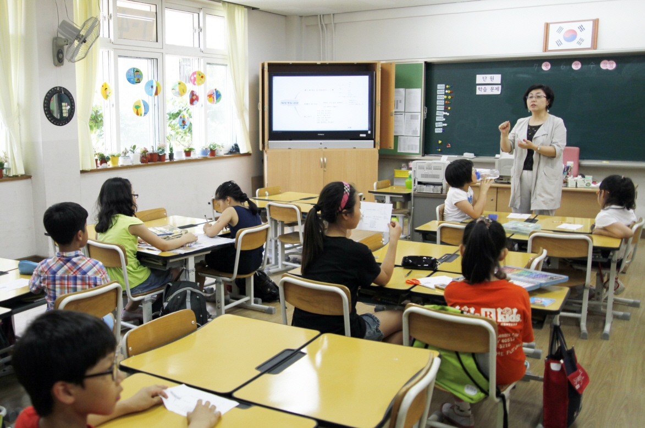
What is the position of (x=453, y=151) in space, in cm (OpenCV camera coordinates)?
(175, -83, 756)

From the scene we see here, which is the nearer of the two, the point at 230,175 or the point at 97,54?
the point at 97,54

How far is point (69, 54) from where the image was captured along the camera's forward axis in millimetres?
5449

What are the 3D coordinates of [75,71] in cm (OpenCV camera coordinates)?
(-249, -144, 571)

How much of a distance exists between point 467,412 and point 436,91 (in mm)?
5665

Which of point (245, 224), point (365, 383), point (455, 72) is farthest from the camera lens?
point (455, 72)

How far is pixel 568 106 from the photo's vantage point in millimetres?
6781

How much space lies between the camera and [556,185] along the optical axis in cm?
472

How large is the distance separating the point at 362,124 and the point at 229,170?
193 centimetres

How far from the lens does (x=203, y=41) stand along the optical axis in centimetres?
733

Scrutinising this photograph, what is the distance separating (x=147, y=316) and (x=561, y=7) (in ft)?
19.3

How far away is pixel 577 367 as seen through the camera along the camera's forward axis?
2502 mm

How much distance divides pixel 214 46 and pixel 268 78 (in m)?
0.82

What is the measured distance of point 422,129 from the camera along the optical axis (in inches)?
303

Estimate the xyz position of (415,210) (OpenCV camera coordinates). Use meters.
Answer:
(0.98, -0.04, 5.95)

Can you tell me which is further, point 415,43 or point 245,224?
point 415,43

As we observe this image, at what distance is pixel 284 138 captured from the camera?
7.74m

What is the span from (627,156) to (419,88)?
2.66 metres

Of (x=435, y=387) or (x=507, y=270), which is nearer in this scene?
(x=435, y=387)

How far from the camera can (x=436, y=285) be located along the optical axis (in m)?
2.70

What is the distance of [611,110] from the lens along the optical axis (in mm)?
6566

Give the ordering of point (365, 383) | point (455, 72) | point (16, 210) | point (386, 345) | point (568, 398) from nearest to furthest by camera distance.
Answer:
point (365, 383) < point (386, 345) < point (568, 398) < point (16, 210) < point (455, 72)

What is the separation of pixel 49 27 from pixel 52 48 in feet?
0.64
